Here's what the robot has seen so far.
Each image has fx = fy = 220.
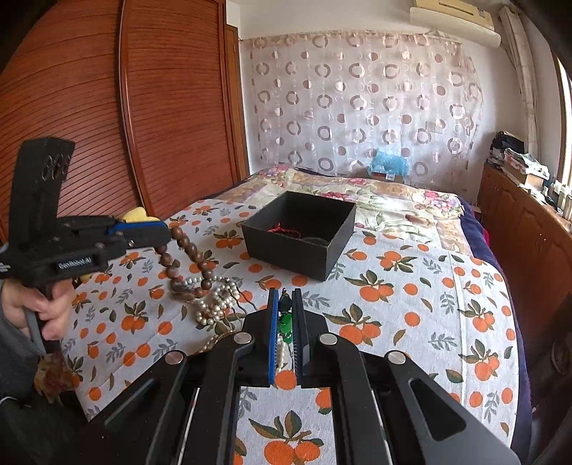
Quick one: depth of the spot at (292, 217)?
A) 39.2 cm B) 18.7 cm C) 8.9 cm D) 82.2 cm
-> A
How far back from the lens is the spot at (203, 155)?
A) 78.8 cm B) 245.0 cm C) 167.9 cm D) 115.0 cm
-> D
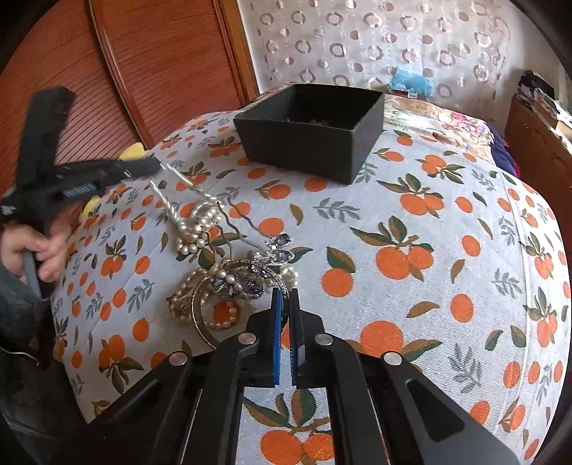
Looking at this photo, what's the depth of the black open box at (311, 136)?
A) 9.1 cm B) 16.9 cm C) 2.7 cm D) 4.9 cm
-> B
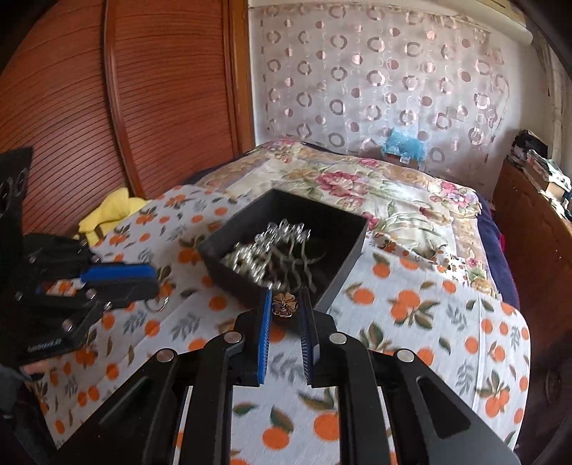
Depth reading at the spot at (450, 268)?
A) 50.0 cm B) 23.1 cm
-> A
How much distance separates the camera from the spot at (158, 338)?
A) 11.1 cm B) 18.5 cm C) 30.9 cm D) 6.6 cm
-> B
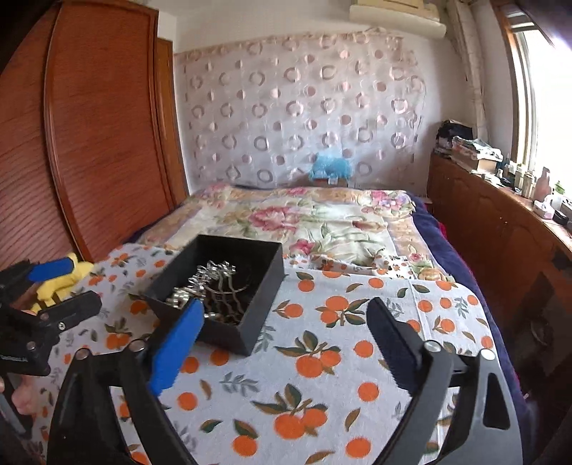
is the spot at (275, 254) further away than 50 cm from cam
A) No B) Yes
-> A
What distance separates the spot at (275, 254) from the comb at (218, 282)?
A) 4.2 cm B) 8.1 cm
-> B
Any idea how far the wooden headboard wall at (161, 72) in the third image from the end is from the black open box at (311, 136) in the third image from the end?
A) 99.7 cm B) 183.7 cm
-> A
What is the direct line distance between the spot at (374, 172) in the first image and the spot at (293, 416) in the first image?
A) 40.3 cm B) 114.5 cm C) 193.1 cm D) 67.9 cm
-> C
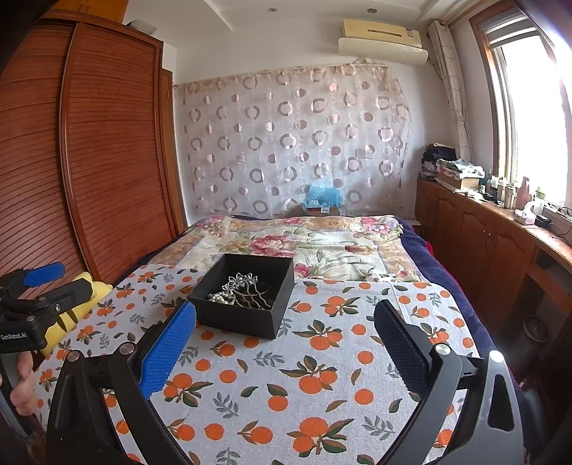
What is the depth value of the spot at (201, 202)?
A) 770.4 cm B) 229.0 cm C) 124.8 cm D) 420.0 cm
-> B
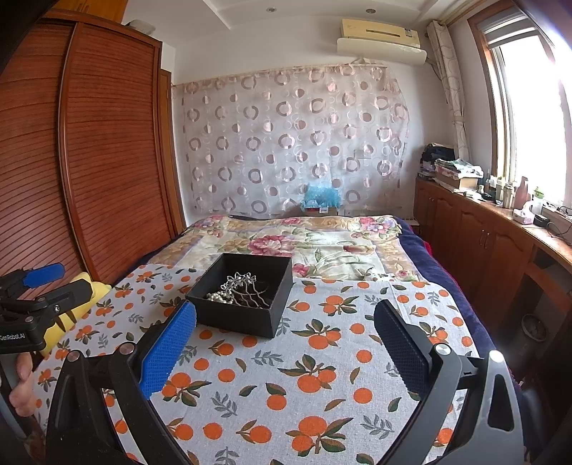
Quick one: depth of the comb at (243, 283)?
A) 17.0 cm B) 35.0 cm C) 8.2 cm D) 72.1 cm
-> B
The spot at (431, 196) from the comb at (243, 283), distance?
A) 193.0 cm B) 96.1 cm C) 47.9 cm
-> A
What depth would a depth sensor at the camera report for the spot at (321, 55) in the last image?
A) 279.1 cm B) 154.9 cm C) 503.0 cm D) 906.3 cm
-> B
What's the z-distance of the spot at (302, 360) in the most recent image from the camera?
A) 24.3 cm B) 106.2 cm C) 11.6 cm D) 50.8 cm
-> A
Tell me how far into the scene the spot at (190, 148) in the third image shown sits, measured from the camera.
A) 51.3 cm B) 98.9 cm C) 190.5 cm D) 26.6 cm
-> B
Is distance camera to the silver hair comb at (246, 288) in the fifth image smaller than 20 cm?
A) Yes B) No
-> B
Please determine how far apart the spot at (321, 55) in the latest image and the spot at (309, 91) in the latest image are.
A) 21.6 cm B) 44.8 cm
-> B
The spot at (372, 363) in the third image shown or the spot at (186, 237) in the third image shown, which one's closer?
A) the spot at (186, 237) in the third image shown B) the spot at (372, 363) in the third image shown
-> B
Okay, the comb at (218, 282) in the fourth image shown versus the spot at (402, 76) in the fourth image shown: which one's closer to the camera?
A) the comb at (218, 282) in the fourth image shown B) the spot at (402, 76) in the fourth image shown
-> A
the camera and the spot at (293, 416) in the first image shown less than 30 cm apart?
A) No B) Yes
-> B
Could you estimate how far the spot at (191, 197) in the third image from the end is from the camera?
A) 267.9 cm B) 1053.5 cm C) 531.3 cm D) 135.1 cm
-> D
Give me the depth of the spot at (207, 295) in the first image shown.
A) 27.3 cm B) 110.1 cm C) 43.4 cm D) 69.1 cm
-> A
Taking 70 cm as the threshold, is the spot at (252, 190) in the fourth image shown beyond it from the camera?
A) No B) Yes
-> B
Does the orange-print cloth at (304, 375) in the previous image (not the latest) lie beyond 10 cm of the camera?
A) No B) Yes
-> B
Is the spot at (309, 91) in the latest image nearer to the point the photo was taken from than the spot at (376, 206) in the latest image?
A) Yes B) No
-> A
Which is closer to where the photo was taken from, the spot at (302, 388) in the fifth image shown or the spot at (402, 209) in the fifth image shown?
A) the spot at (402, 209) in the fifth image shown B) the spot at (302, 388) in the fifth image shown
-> B
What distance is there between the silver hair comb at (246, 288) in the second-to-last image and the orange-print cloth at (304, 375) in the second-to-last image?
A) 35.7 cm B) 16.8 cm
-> B
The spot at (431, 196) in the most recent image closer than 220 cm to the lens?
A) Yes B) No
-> A
